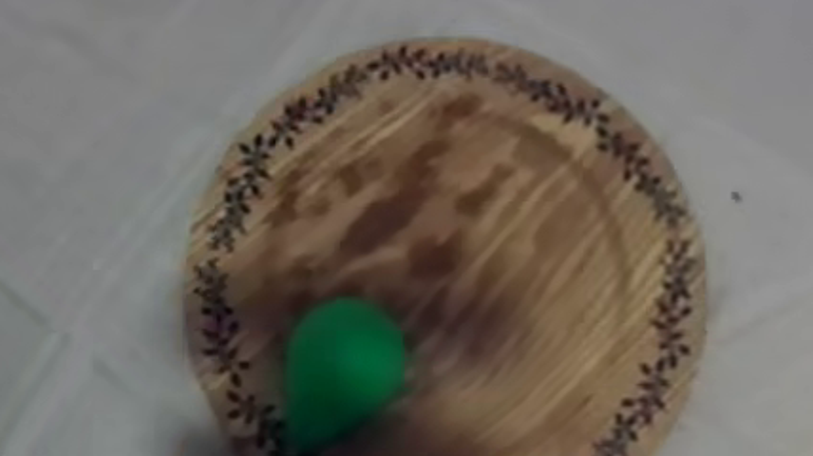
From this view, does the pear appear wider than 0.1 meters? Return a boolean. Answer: False
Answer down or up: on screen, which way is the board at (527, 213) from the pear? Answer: Up
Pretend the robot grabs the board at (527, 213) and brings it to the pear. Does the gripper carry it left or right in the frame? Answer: Left
